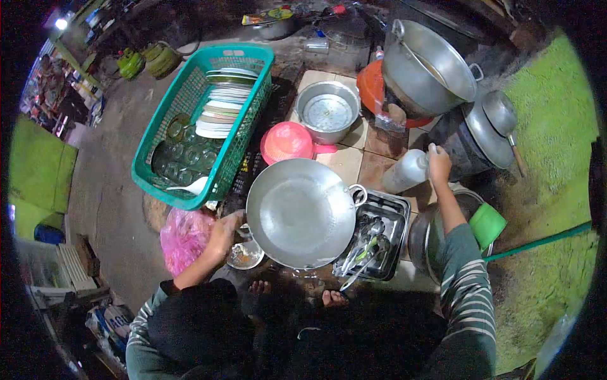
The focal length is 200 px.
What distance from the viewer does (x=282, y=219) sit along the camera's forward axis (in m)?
0.506

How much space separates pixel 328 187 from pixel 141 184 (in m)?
0.618

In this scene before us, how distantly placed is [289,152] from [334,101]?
0.287 m

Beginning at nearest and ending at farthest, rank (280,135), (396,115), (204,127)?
(396,115), (204,127), (280,135)

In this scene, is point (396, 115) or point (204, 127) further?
point (204, 127)

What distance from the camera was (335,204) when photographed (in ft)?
1.782

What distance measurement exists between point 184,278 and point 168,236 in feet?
1.396

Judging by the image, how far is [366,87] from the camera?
2.049 ft

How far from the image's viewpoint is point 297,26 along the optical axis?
879 mm

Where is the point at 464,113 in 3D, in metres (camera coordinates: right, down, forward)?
(0.469, -0.216, 0.412)

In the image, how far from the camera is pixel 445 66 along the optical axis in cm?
44.2

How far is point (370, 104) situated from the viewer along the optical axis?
0.633m

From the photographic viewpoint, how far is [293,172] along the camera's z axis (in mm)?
545

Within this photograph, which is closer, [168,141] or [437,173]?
[437,173]

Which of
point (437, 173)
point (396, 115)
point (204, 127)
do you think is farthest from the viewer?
point (204, 127)

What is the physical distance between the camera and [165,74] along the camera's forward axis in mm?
881

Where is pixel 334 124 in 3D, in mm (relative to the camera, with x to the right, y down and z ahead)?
(99, -231, 713)

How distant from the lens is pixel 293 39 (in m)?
0.877

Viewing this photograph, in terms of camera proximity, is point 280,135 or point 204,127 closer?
point 204,127

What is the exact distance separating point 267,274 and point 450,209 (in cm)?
63.5

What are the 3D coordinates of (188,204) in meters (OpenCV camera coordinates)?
(-0.330, 0.053, 0.464)

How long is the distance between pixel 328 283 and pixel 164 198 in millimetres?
644

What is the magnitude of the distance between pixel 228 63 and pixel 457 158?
3.264 ft
